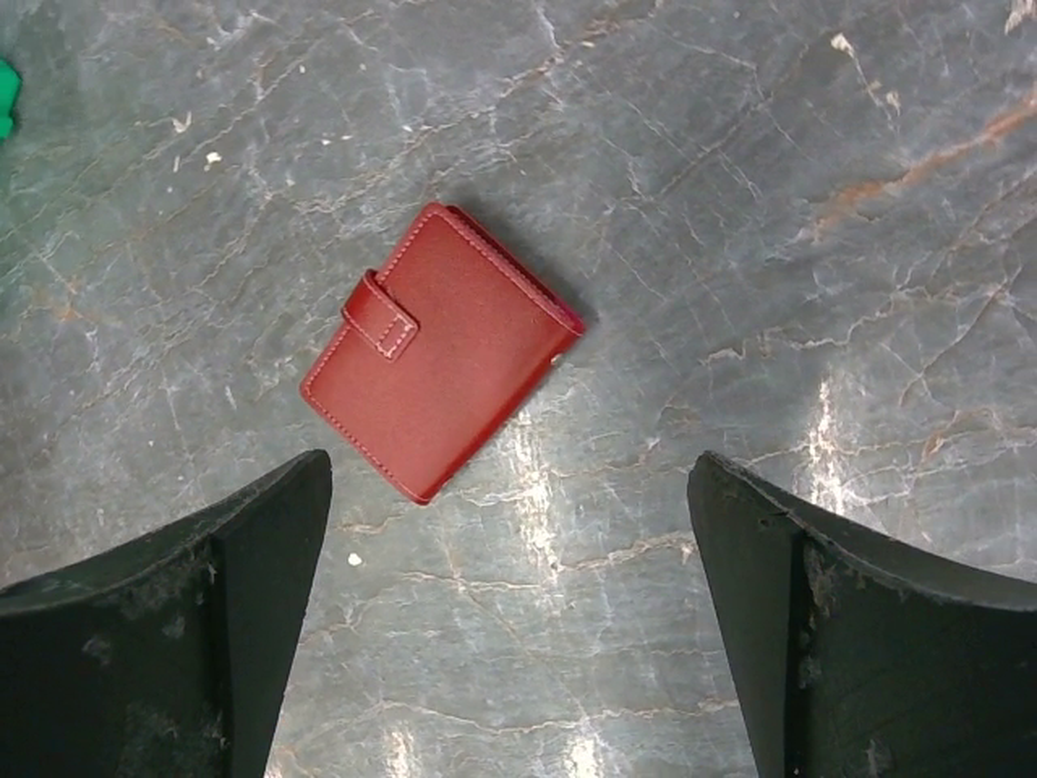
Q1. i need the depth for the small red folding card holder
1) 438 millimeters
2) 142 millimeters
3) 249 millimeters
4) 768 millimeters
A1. 3) 249 millimeters

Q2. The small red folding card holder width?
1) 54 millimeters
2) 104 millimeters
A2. 2) 104 millimeters

